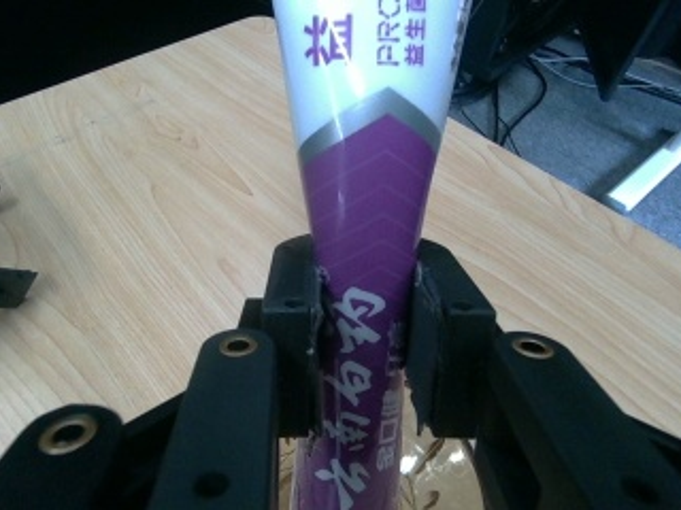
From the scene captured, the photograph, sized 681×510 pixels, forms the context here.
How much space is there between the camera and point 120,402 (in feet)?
0.779

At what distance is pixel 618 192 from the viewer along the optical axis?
4.091 feet

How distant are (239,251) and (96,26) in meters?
0.634

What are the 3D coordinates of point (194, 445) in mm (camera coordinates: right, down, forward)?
(-17, 22, 52)

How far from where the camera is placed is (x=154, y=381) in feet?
0.810

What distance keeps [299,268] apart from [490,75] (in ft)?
5.174

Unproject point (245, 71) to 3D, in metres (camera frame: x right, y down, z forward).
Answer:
(-0.094, -0.181, 0.449)

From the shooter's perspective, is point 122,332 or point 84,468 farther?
point 122,332

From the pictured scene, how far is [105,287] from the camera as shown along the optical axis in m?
0.282

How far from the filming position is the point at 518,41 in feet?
5.139

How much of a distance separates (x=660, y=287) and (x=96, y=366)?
0.357m

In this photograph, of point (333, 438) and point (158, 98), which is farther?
point (158, 98)

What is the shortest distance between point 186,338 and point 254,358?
0.700 ft

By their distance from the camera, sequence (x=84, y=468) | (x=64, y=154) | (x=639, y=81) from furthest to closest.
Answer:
(x=639, y=81), (x=64, y=154), (x=84, y=468)

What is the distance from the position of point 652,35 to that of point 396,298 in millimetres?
2054

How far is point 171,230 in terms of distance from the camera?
0.316 metres

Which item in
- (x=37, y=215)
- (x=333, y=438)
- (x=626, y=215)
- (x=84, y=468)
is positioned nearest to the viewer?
(x=84, y=468)

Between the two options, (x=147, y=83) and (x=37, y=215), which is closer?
(x=37, y=215)

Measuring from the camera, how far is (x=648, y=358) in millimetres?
284

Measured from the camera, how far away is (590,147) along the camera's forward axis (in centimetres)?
141.7

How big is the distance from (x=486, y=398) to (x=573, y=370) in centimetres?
1.5

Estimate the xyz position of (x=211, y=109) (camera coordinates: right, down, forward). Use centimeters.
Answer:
(-11.5, -13.0, 40.6)

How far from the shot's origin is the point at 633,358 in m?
0.283
